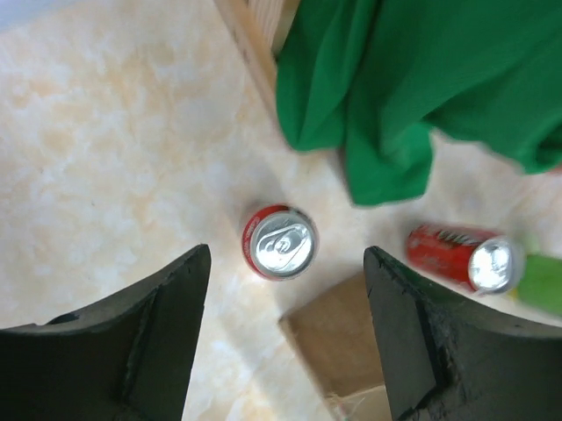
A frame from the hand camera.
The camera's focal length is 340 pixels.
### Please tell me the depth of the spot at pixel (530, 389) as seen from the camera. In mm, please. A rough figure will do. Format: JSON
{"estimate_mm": 52}

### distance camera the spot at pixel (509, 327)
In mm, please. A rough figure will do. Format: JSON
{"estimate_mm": 65}

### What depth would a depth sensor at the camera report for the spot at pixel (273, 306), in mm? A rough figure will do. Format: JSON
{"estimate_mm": 394}

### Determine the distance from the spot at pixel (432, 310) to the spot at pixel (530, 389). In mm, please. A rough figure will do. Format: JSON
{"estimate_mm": 29}

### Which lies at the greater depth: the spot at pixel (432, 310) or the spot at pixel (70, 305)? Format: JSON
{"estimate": "spot at pixel (70, 305)"}

